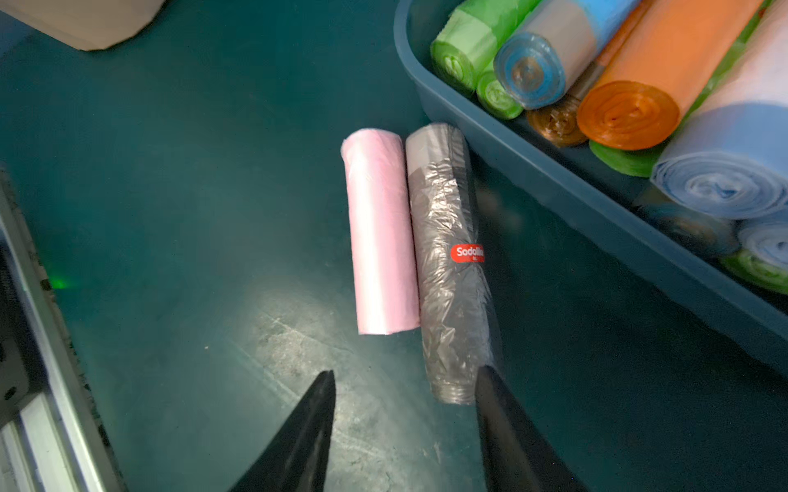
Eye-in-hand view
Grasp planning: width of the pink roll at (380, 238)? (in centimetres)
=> 4.1 centimetres.
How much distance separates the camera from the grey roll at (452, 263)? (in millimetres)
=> 163 millimetres.
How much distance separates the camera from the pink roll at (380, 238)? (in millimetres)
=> 177 millimetres.
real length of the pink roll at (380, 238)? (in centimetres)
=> 12.8 centimetres.
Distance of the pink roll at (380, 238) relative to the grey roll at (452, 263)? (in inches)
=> 1.9 inches.
